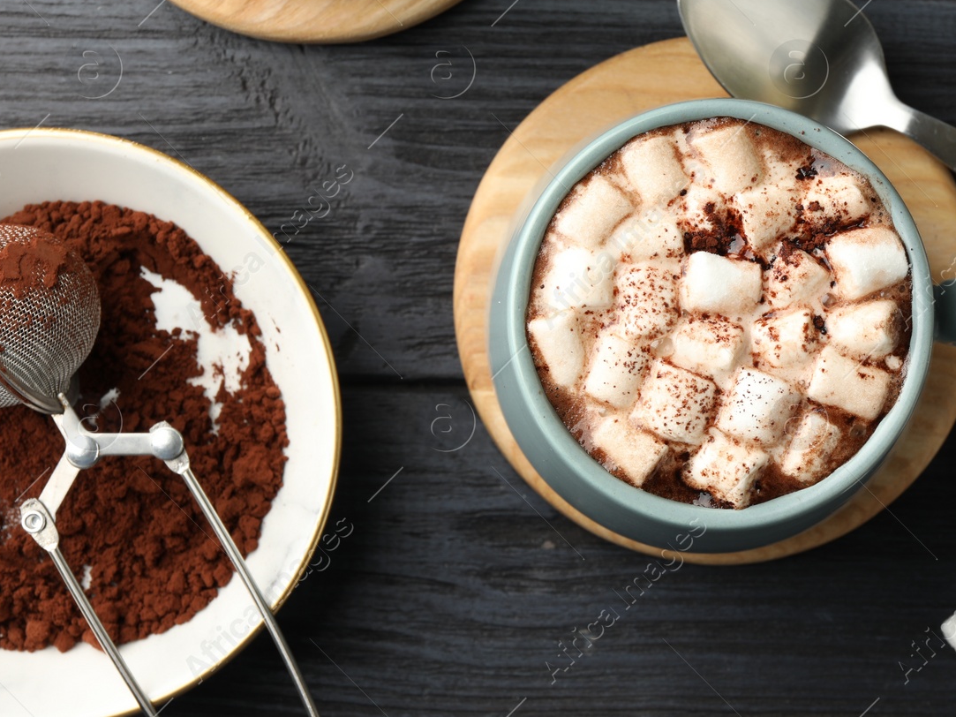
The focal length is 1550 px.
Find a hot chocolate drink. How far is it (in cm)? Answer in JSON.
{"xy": [720, 313], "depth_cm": 33.0}
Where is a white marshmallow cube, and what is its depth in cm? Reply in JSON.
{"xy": [848, 384], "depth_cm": 32.5}
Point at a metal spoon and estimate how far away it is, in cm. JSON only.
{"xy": [854, 95], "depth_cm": 39.3}
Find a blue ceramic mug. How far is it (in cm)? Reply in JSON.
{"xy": [806, 505], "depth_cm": 31.9}
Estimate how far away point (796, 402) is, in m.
0.328
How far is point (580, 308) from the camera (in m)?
0.328
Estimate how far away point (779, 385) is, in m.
0.325
